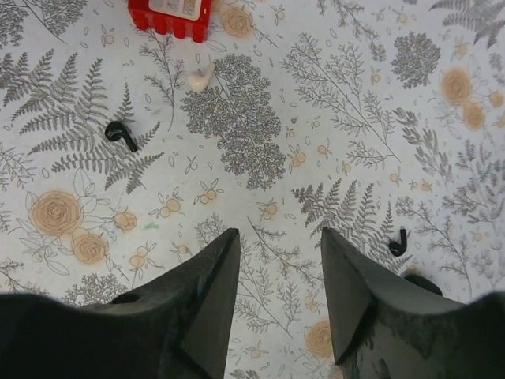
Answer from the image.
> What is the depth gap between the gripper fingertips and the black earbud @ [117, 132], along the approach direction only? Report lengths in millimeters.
148 millimeters.
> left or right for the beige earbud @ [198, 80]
Left.
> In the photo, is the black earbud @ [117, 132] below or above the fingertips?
Above.
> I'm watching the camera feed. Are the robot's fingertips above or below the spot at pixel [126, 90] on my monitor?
Below.
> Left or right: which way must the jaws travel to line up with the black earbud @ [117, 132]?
Left.
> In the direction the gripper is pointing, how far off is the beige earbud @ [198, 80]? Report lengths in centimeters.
20.1 centimeters.
